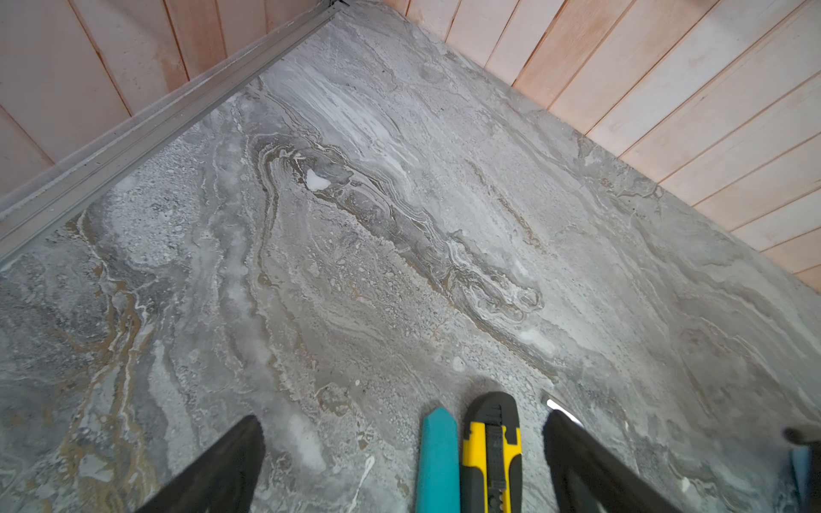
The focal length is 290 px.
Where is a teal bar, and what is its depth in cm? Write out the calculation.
Location: (437, 457)
Opposite edges: (419, 460), (459, 460)
Span in the image = 459 - 419 = 40 px
True span: about 2.6 cm
Depth = focal length * true span / span in the image = 290 * 2.6 / 40 = 18.9 cm
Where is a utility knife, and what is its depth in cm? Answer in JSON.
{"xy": [490, 449], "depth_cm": 18.6}
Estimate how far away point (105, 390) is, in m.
0.153
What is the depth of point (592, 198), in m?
0.364
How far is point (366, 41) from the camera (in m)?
0.350
